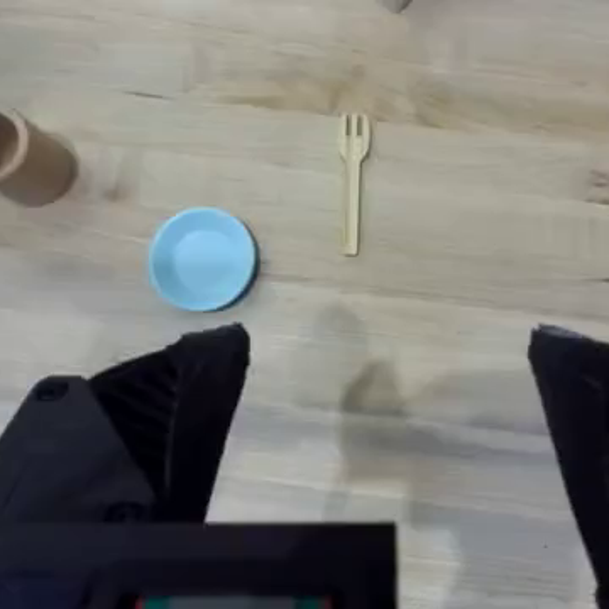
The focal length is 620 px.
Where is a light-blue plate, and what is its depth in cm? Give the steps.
Pixel: (203, 251)
Edges: (149, 259), (257, 259)
Apparent span = 257 - 149 = 108 px
True span ≈ 8.0 cm
Depth = focal length * true span / apparent span = 620 * 8.0 / 108 = 45.9 cm
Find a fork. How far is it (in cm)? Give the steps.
Pixel: (354, 137)
Edges: (354, 114), (354, 256)
Apparent span = 256 - 114 = 142 px
True span ≈ 11.3 cm
Depth = focal length * true span / apparent span = 620 * 11.3 / 142 = 49.3 cm
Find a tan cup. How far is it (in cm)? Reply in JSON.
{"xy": [12, 159], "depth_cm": 42.0}
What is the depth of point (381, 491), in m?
0.443
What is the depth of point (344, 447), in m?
0.448
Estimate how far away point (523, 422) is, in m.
0.449
